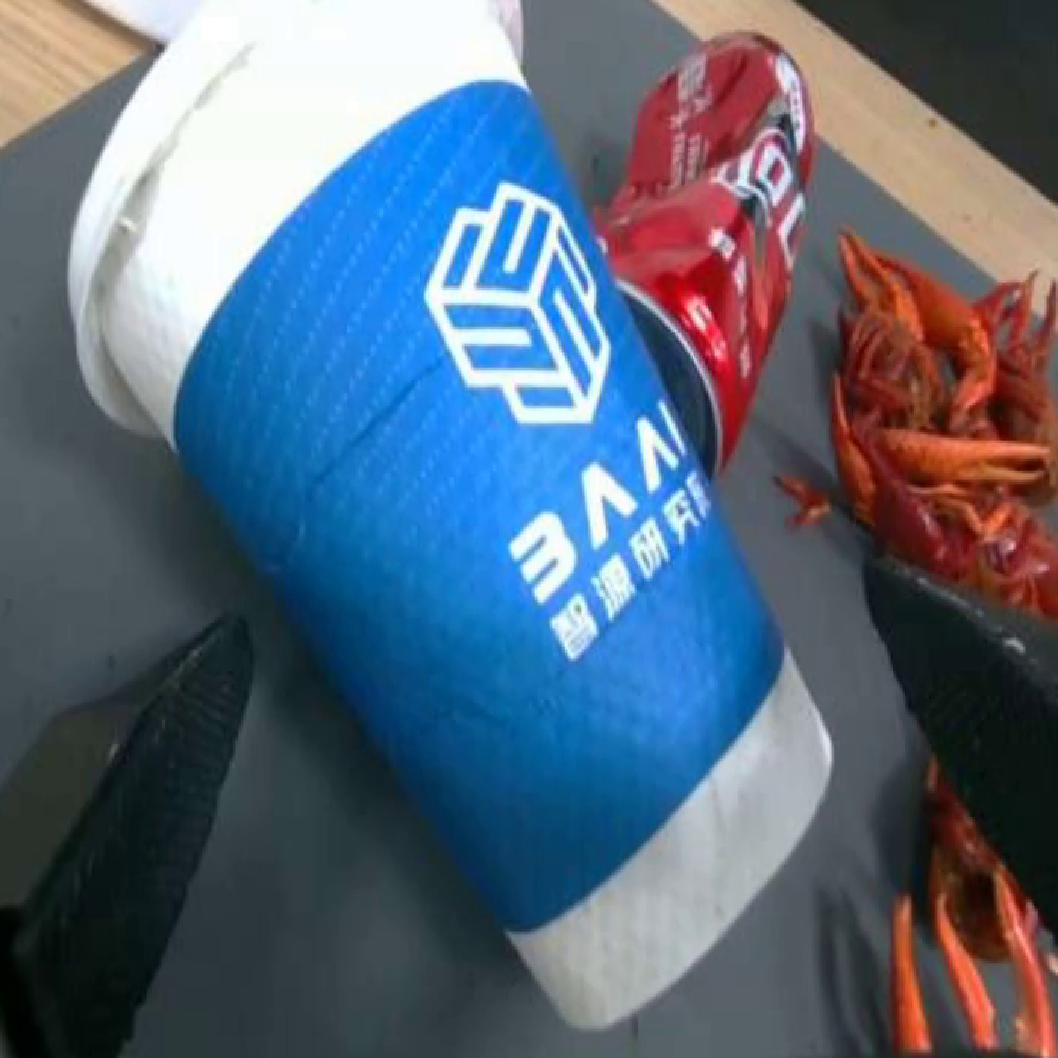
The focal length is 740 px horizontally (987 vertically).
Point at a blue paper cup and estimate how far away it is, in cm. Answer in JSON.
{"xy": [338, 278], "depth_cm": 9.7}
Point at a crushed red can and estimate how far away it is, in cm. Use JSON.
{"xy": [702, 225], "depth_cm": 16.0}
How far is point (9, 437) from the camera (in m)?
0.145
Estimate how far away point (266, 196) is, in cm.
9.6
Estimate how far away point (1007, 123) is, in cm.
45.7
